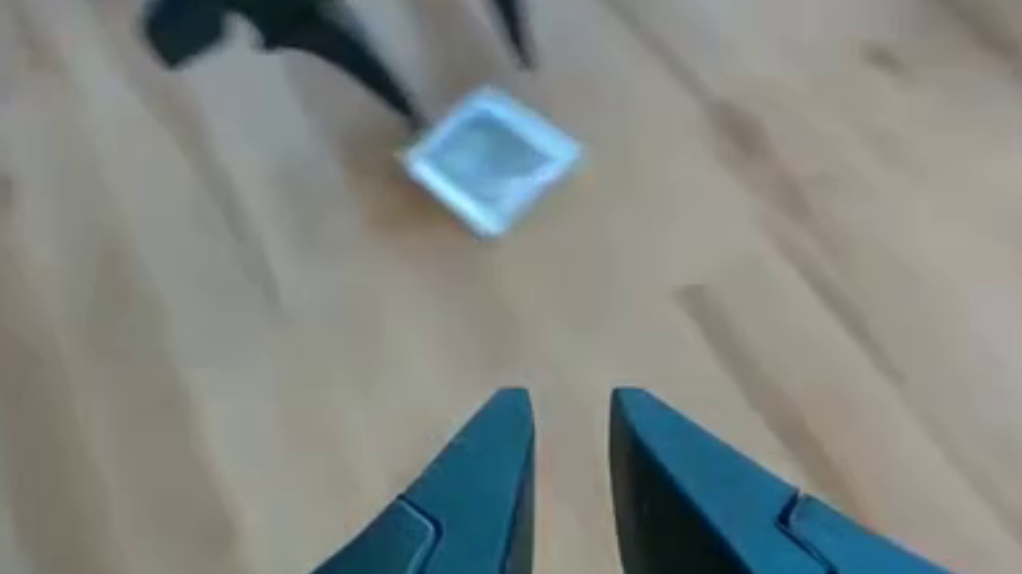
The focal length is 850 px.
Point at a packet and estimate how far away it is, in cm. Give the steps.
Location: (491, 157)
Endpoints: (444, 201), (537, 109)
Size in pixels = √((537 - 444)² + (201 - 109)²) = 131 px
Real size ≈ 5.6 cm
Distance from the camera = focal length · real size / size in pixels = 850 · 5.6 / 131 = 36.3 cm
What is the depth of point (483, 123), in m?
0.36
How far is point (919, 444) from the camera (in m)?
0.27
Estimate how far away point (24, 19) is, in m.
0.43
